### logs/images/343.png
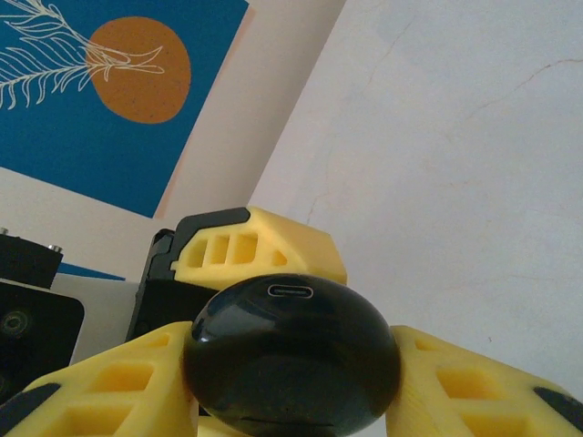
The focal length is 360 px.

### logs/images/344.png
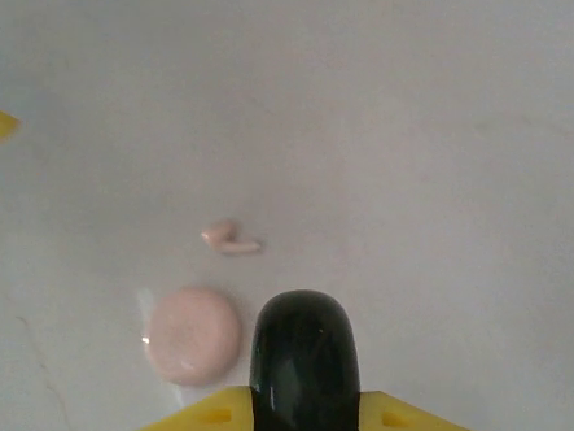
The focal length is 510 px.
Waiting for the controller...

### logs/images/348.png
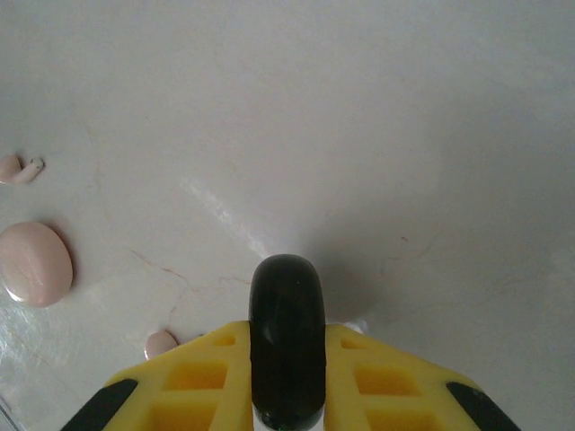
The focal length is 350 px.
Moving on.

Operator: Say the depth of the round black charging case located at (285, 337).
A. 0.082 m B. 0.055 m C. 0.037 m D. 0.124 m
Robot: A
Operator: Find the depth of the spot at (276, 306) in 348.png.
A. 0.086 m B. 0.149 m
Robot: A
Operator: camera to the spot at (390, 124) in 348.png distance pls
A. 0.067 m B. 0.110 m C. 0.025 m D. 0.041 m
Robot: B
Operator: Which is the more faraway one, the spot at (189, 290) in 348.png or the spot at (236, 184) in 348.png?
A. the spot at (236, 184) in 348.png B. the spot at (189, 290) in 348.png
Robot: B
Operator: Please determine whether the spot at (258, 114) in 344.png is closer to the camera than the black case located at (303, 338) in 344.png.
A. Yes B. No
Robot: B
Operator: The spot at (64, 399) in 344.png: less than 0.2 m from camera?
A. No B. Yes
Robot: A
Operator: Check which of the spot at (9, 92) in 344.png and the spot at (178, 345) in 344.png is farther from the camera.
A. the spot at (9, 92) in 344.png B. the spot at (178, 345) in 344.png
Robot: A
